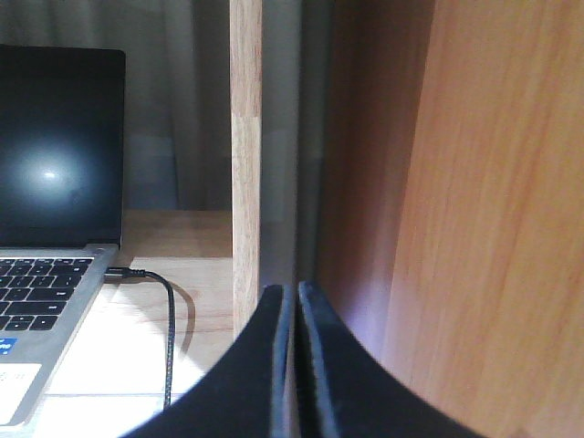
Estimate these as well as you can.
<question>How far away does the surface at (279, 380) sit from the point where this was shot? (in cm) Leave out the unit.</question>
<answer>7.3</answer>
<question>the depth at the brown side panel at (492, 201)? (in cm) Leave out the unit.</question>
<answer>26.8</answer>
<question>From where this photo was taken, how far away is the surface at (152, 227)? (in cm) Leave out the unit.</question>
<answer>56.2</answer>
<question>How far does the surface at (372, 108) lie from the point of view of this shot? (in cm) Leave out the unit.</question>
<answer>46.5</answer>
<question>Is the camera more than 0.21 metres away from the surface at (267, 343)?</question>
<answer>No</answer>
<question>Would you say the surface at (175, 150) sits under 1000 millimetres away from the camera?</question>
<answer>Yes</answer>
